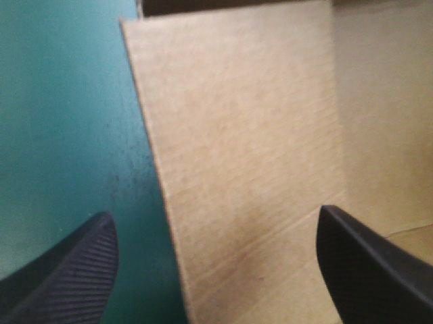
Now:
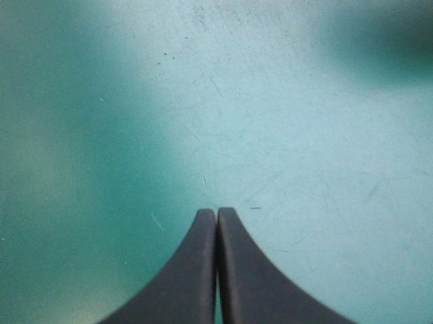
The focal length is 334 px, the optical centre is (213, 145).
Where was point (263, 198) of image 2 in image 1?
out of view
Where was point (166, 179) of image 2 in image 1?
out of view
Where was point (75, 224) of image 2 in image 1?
out of view
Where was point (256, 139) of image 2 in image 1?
out of view
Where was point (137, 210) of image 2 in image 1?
out of view
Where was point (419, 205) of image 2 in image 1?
out of view
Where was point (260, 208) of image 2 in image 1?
out of view
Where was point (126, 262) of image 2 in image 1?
out of view
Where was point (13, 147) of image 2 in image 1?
out of view
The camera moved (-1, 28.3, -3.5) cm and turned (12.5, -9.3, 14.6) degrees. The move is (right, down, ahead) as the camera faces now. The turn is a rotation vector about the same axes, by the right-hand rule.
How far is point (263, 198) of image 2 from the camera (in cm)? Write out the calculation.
Match in image 1: out of view, so can't triangulate
Estimated depth ≈ 28.6 cm
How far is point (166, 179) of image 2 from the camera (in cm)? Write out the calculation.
Match in image 1: out of view, so can't triangulate
Estimated depth ≈ 30.0 cm
